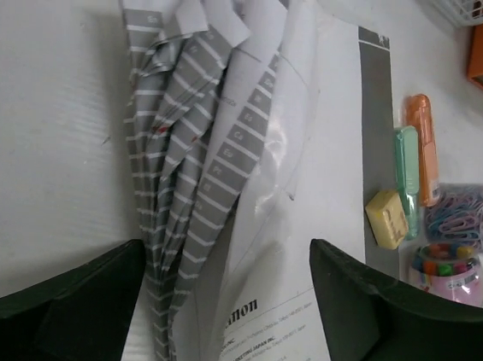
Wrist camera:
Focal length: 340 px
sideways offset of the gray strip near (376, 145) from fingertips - 10.4 cm to the right.
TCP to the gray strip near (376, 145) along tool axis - 10.0 cm.
